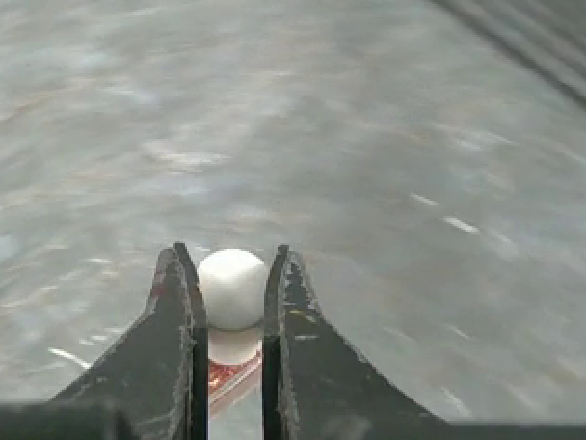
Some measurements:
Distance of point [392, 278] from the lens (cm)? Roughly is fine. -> 46 centimeters
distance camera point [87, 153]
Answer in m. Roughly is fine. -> 0.46 meters
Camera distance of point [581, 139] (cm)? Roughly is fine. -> 50 centimeters
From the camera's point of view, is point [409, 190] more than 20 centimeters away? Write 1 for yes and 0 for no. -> 1
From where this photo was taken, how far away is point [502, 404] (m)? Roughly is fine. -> 0.44 meters
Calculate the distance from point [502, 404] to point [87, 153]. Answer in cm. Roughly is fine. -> 29 centimeters
